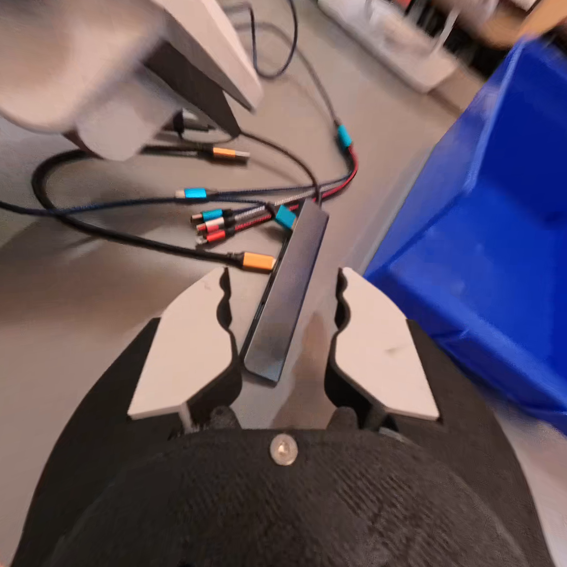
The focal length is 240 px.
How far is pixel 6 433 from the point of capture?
108mm

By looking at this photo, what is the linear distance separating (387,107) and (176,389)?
38.8 cm

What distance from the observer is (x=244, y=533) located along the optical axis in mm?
40

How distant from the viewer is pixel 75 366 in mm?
124

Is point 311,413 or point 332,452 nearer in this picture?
point 332,452

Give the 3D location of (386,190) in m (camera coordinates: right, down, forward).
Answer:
(0.106, -0.096, 0.245)

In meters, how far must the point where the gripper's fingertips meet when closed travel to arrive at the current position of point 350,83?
0.306

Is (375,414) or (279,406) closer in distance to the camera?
(375,414)

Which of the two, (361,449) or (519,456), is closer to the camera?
(361,449)

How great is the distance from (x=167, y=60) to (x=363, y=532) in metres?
0.167

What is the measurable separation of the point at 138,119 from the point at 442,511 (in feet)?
0.556

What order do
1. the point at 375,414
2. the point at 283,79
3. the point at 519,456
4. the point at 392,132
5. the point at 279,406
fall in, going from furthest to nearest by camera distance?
the point at 392,132 → the point at 283,79 → the point at 519,456 → the point at 279,406 → the point at 375,414

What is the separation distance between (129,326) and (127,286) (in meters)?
0.025

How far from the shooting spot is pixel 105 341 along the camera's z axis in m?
0.131

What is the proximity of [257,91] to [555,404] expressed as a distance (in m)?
0.228

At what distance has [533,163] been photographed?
0.276 meters

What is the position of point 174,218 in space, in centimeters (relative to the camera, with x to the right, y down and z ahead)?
(-7.7, -4.6, 16.9)

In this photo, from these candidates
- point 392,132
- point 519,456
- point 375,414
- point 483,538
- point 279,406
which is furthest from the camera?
point 392,132

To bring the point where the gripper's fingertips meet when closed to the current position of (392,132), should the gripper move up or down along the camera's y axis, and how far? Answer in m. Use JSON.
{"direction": "up", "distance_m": 0.176}

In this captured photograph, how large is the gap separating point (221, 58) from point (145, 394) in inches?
3.84

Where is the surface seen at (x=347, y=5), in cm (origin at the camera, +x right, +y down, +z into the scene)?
(10.2, -44.3, 37.9)

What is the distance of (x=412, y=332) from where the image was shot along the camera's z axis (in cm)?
8.4

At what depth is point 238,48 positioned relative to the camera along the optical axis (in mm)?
73

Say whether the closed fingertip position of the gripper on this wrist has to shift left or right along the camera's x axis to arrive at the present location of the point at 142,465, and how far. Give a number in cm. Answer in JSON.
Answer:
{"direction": "left", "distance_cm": 2.8}

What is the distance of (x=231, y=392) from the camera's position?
75mm

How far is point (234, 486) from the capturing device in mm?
45

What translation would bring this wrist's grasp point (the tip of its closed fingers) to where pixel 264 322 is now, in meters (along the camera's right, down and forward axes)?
(-0.012, 0.032, 0.004)
